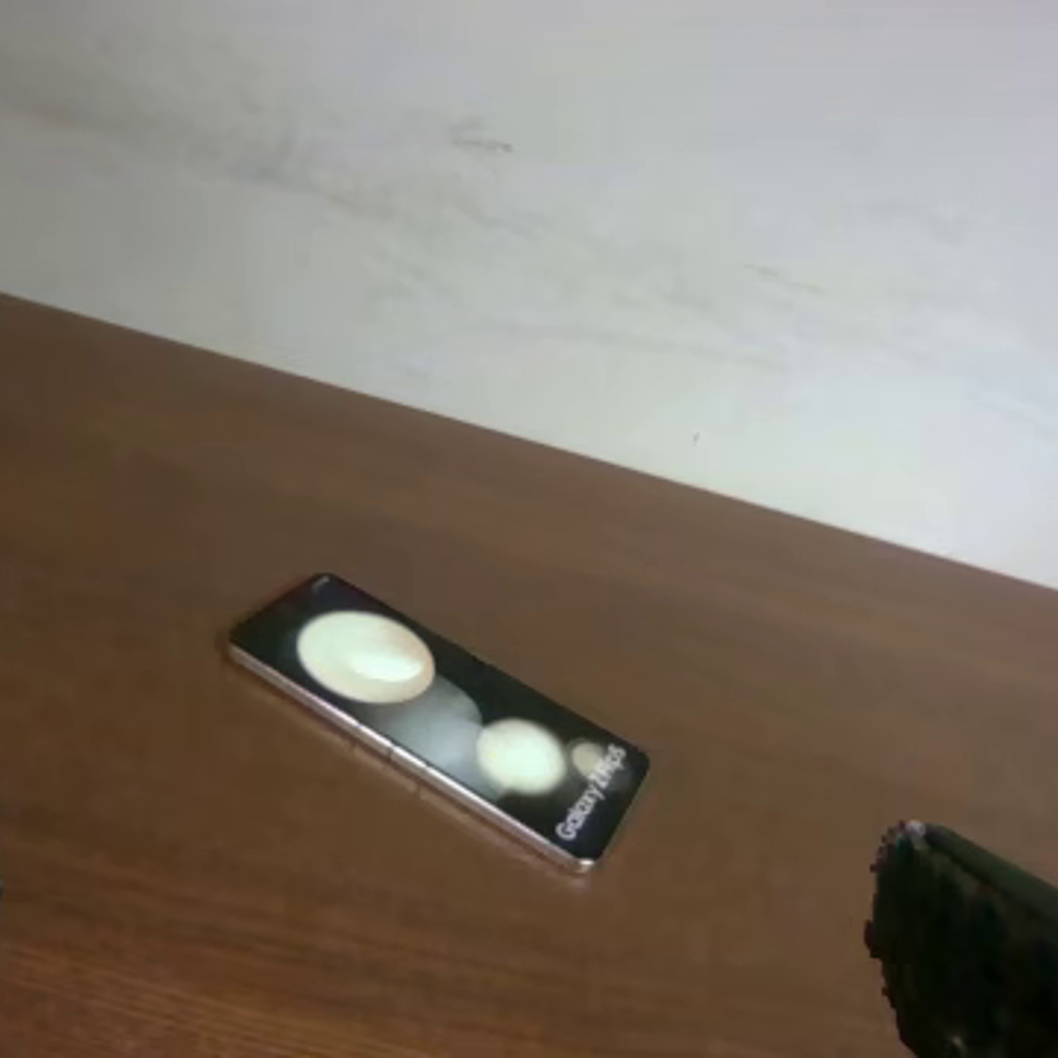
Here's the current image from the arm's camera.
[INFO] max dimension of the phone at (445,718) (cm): 16.6
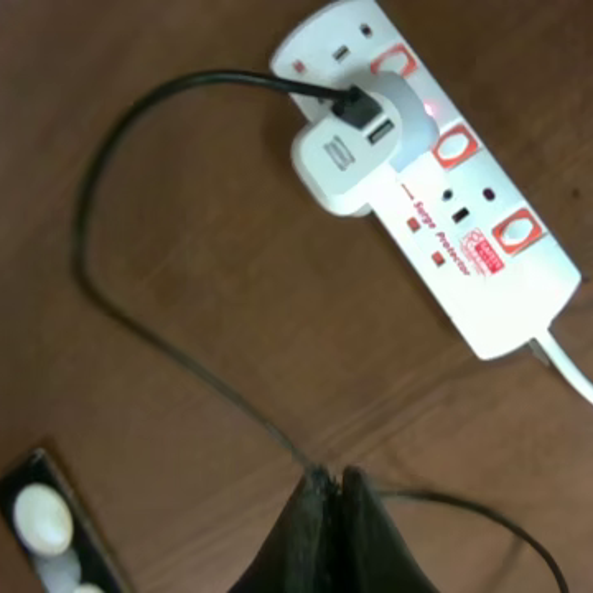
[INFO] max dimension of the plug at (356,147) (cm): 6.7
